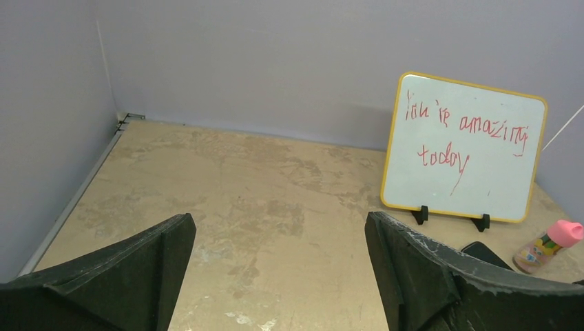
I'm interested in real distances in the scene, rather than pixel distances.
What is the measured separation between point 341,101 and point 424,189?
28.1cm

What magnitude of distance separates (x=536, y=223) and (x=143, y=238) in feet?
2.88

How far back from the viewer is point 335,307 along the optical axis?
448 mm

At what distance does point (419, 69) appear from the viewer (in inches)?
26.96

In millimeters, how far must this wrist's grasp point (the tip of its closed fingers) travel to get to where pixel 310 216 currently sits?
434

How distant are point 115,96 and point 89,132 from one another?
0.441 feet

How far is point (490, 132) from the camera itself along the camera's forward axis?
0.62m

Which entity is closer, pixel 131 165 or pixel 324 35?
pixel 131 165

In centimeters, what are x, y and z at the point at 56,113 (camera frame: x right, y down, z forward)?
(-38.7, -8.8, 47.1)

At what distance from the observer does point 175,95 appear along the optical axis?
2.247ft

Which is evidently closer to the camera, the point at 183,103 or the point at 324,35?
the point at 324,35

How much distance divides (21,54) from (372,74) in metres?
0.62

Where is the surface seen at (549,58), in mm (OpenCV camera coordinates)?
(593, -258, 687)

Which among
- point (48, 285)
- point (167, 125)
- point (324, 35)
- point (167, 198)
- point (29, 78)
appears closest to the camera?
point (48, 285)

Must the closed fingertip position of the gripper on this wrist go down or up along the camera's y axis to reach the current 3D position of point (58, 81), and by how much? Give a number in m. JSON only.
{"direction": "up", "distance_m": 0.164}

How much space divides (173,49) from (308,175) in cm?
39.3

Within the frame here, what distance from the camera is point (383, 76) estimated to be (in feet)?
2.26

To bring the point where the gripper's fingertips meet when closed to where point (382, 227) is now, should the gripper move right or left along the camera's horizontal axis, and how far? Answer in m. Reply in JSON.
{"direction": "right", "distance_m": 0.045}

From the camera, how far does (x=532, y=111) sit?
629 millimetres

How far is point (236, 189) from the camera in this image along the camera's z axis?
58.8 centimetres

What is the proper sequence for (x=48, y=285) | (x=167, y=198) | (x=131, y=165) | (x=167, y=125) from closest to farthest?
(x=48, y=285) → (x=167, y=198) → (x=131, y=165) → (x=167, y=125)

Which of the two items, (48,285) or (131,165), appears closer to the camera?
(48,285)

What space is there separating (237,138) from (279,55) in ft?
0.70

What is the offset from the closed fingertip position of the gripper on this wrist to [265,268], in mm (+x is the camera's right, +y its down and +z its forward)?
(-42, 135, 325)

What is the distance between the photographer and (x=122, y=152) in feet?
1.96

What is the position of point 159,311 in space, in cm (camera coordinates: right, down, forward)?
(-5.1, 5.3, 11.0)

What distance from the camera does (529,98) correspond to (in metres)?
0.62
